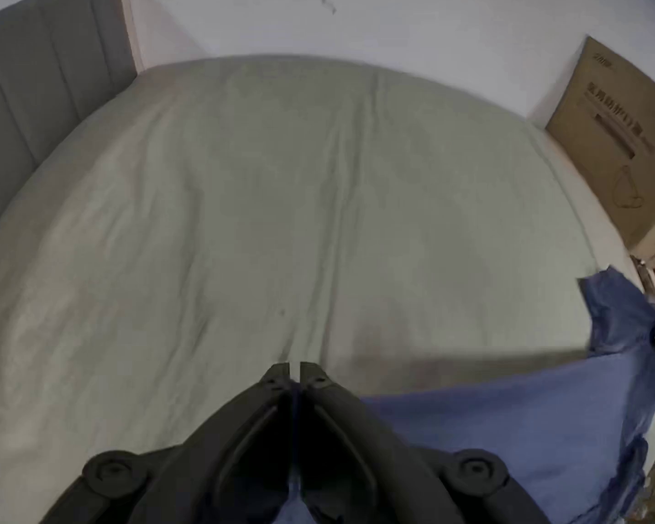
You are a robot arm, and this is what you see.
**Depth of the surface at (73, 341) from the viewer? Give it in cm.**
14.9 centimeters

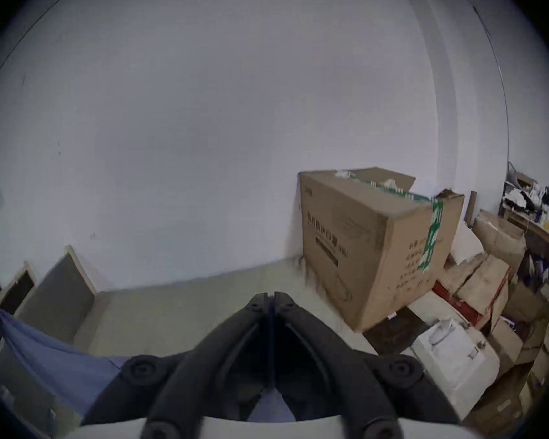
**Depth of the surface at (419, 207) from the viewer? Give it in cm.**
43.4 centimeters

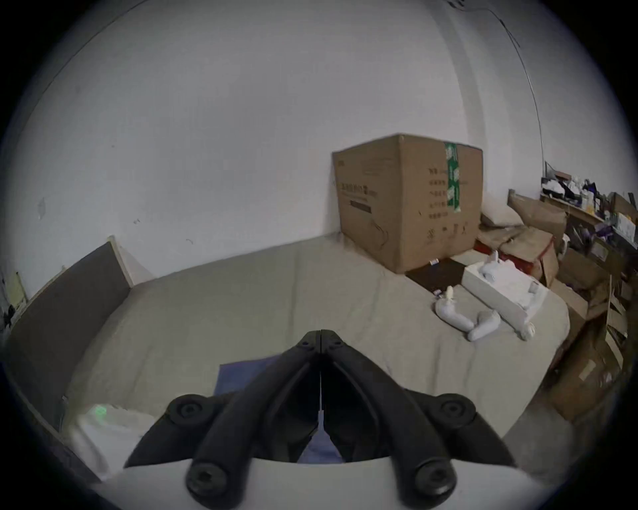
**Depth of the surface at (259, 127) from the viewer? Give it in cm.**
82.5 centimeters

